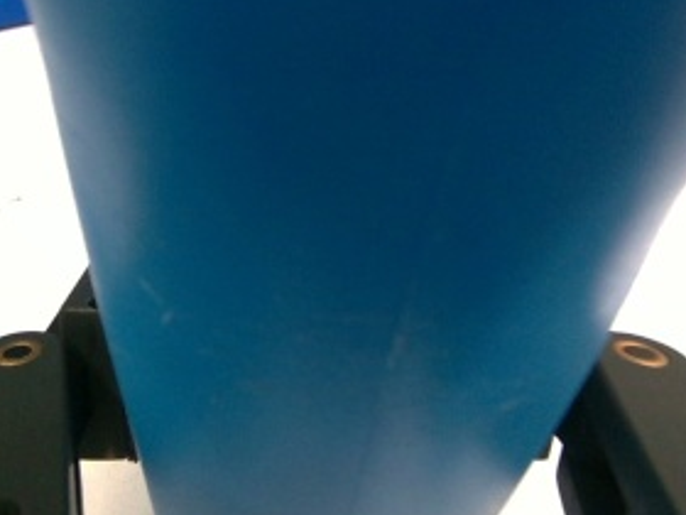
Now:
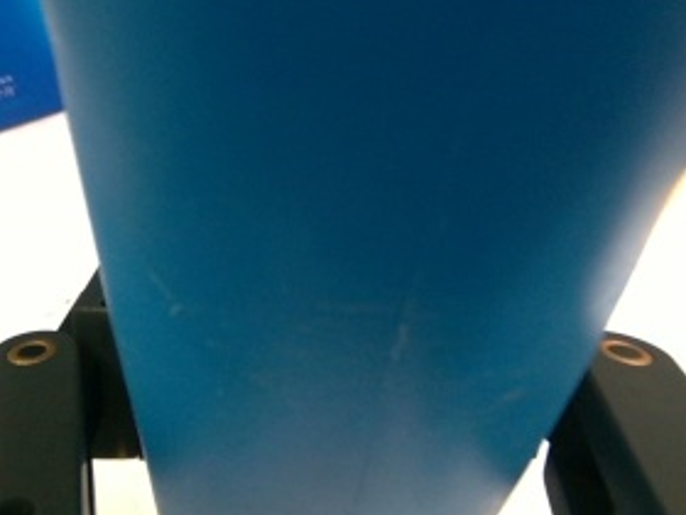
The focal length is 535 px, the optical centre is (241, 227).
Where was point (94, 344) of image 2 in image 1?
on the gripper
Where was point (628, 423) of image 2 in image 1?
on the gripper
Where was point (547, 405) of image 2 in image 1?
on the gripper
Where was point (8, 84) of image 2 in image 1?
out of view
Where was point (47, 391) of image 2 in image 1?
on the gripper
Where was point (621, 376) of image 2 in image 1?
on the gripper
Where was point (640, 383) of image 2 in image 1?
on the gripper
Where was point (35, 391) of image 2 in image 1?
on the gripper
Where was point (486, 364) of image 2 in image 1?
on the gripper
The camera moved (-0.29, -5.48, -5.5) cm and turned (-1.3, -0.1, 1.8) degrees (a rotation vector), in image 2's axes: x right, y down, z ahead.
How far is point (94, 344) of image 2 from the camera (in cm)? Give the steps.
Match in image 1: it moves with the camera, so can't triangulate
Depth by eye ≈ 8.2 cm
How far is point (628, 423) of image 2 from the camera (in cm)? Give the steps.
Match in image 1: it moves with the camera, so can't triangulate
Depth by eye ≈ 6.1 cm
